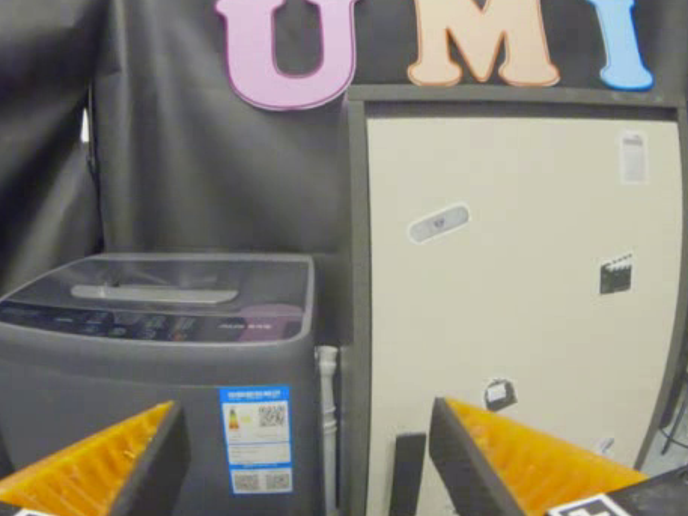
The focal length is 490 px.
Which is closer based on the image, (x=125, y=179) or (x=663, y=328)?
(x=663, y=328)

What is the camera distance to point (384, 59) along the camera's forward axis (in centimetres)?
85.0

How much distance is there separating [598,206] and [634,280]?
0.09 m

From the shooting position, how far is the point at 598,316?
1.286 ft

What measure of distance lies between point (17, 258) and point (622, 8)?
134.5 cm

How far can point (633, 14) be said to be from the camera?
2.837 ft

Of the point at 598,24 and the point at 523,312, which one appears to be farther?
the point at 598,24

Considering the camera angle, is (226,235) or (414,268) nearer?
(414,268)

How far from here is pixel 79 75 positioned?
2.401 feet

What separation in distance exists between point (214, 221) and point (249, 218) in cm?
6.5

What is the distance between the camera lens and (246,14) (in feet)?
2.69

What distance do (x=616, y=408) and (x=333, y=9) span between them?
871mm

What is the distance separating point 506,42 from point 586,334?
29.15 inches

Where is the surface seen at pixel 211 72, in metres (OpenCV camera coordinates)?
(-0.246, -0.393, 0.836)

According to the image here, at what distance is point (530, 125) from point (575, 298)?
169 mm

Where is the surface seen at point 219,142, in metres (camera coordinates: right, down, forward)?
(-0.229, -0.242, 0.861)

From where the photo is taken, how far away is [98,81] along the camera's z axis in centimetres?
77.1

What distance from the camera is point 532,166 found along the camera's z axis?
1.186 feet

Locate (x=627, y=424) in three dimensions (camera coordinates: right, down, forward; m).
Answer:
(0.286, 0.202, 0.415)

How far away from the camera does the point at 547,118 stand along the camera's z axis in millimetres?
357

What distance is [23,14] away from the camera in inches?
22.46
